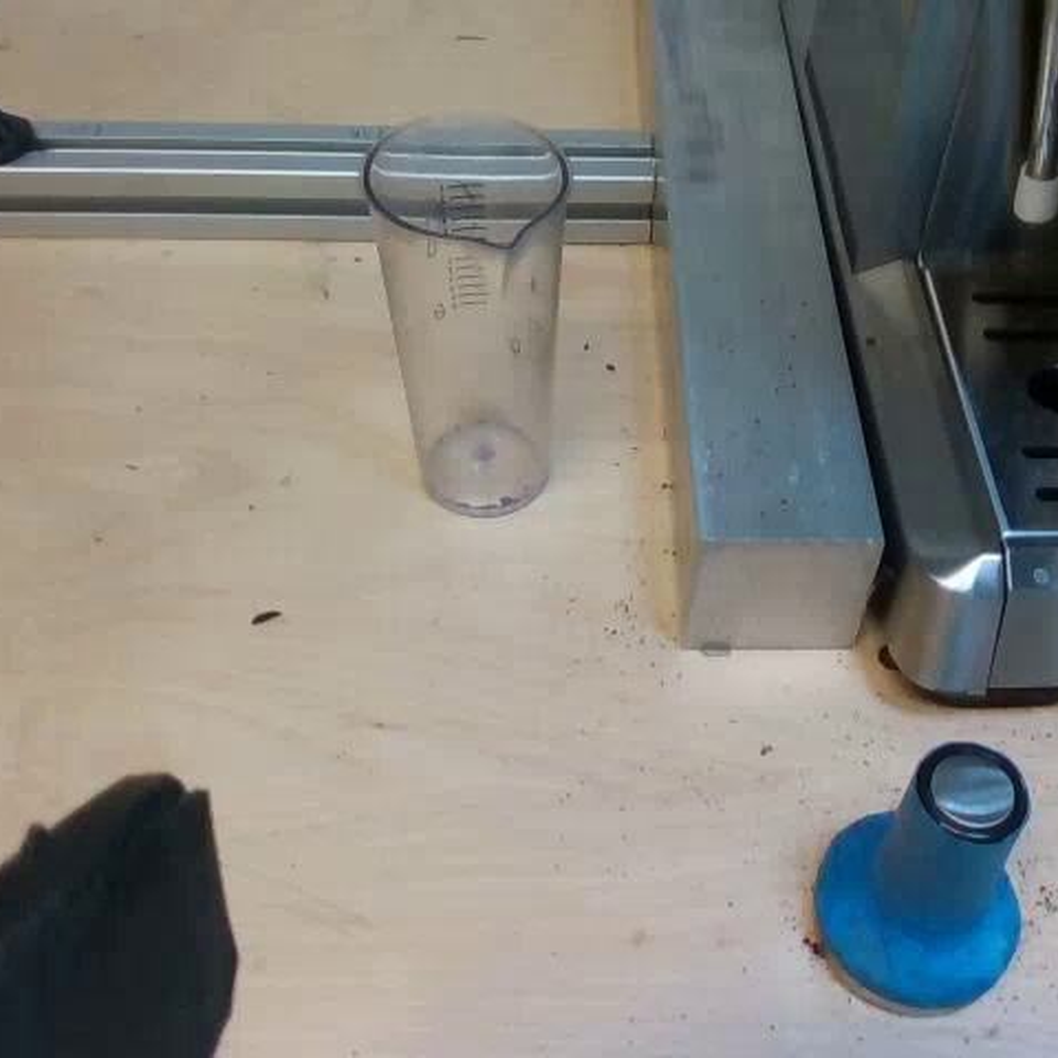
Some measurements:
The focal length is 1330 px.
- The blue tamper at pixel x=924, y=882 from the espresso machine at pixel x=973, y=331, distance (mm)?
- 175mm
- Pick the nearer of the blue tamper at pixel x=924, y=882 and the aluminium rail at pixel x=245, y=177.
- The blue tamper
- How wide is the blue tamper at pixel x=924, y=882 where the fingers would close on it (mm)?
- 46mm
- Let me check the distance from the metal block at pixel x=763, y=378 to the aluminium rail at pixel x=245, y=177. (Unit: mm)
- 207mm
